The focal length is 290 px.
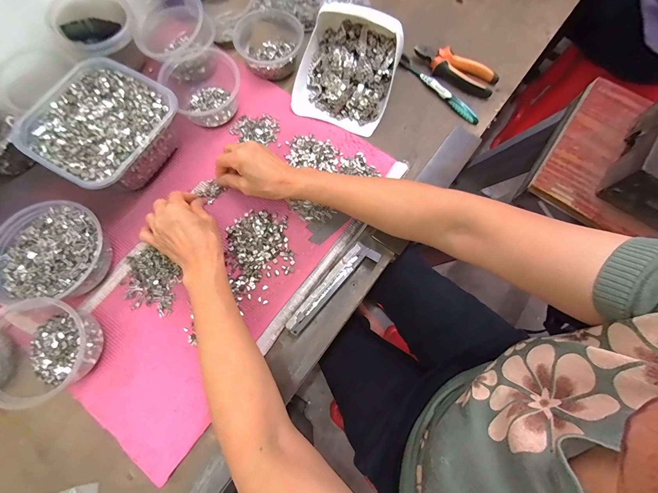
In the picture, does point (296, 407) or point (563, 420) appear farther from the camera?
point (296, 407)

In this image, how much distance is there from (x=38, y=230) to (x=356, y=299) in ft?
1.396

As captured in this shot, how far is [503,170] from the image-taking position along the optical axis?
34.49 inches

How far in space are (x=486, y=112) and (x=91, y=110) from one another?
2.020 ft

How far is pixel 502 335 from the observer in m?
0.516

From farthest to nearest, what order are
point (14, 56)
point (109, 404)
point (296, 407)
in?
point (296, 407)
point (14, 56)
point (109, 404)

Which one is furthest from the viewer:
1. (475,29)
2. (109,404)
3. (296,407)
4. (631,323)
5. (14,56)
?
(296,407)

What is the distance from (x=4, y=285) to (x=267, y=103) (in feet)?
1.407

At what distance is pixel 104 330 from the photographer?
1.249 feet

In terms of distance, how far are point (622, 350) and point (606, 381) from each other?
3.0 cm

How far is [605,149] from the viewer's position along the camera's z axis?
1.715 feet

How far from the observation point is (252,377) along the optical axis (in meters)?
0.299

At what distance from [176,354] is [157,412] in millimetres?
68

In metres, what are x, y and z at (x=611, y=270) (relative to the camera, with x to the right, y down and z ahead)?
(0.228, 0.020, 0.236)

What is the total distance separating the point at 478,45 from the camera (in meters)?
0.549

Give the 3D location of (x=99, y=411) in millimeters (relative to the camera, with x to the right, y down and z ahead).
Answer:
(-280, 201, 356)

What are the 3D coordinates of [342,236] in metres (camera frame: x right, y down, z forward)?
(0.020, -0.015, 0.427)

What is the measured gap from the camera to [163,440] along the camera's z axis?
34.5 centimetres

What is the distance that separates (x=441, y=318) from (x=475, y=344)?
0.223 ft

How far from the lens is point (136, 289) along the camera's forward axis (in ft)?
1.302

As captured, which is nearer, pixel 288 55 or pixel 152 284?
pixel 152 284

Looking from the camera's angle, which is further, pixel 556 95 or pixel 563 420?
pixel 556 95

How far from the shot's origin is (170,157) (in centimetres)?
45.6
